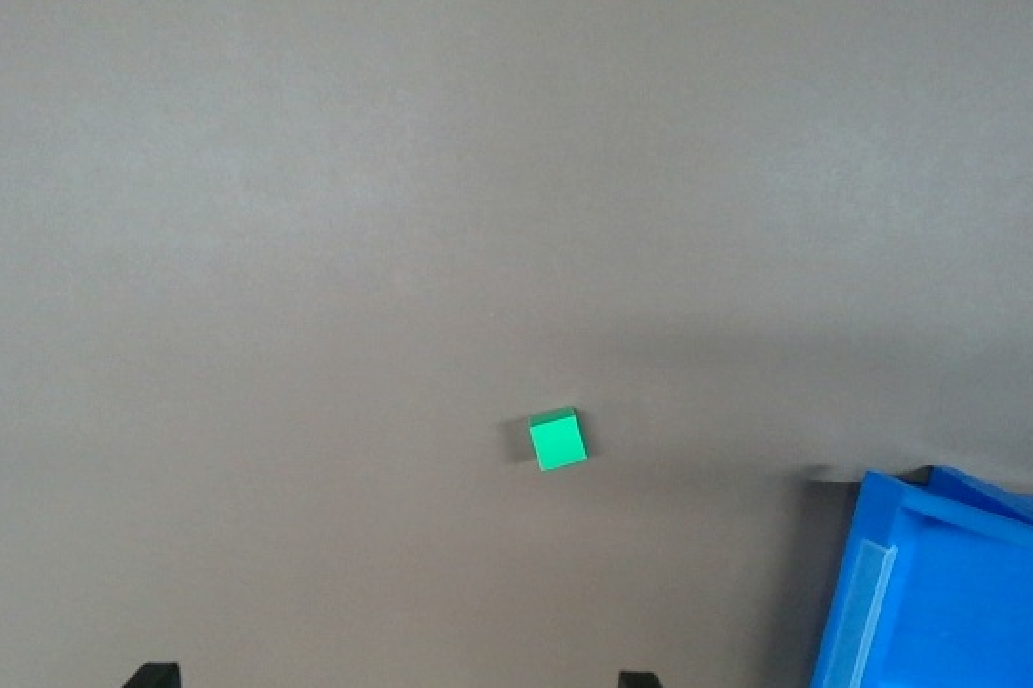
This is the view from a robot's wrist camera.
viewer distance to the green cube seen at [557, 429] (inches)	21.4
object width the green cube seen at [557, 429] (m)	0.035
